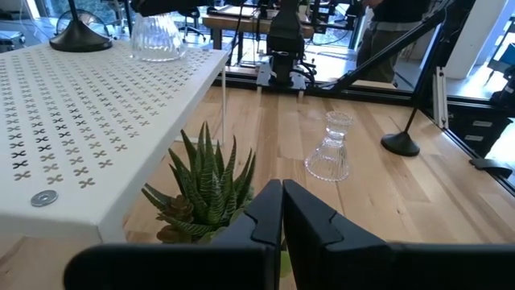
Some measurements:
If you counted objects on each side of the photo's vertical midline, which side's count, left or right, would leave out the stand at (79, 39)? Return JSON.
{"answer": "right"}
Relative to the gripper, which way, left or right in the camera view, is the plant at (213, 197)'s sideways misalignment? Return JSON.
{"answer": "left"}
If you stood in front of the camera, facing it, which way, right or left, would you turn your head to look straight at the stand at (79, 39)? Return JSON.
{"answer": "right"}
